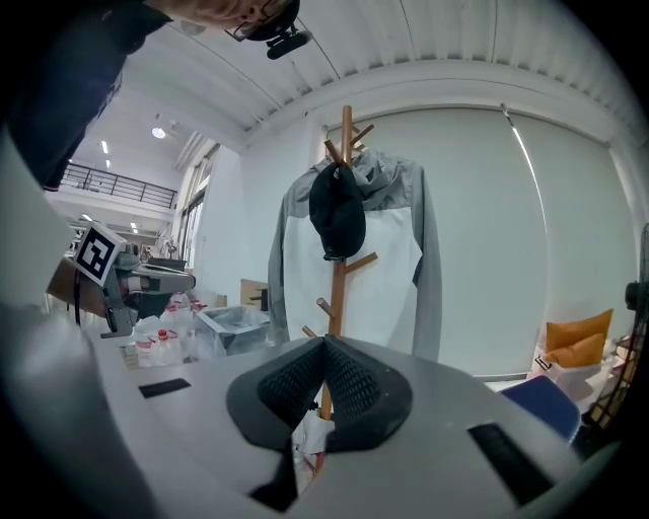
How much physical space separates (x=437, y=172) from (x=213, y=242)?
251.6cm

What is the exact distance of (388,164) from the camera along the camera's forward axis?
1.104 feet

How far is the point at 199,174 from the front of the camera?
371.3cm

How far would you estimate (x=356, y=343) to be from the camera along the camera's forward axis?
0.10 meters

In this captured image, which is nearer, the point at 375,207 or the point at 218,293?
the point at 375,207

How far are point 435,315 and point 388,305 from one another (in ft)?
0.33

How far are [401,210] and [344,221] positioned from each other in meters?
0.16

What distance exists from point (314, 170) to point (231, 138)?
6.529 ft

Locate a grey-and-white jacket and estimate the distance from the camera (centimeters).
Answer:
(357, 276), 36.6 centimeters

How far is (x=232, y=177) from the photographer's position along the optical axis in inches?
69.28

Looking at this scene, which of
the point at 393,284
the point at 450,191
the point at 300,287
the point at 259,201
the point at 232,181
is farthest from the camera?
the point at 232,181

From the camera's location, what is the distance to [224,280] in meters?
1.57

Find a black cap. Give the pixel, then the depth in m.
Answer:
(339,219), 0.299 m

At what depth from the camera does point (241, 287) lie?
1.34 m

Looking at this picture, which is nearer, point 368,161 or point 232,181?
point 368,161

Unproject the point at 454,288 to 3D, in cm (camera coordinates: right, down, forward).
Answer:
(76.8, 16.4, 74.7)

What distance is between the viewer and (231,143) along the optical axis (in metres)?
1.53

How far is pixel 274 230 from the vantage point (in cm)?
121.4

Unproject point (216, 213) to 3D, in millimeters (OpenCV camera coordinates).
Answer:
(-1563, -683, 1882)
